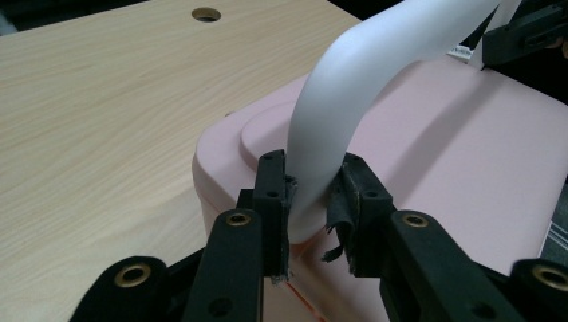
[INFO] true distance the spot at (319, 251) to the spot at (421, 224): 36 millimeters
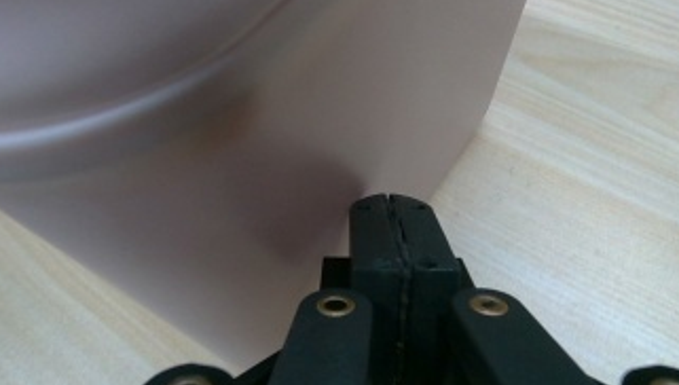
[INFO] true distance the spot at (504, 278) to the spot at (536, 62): 113 millimeters
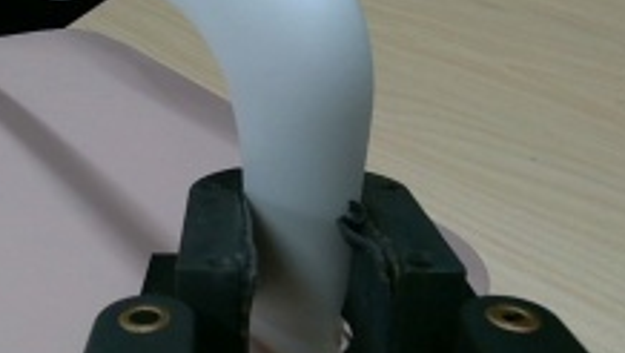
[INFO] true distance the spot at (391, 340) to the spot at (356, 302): 13 millimeters
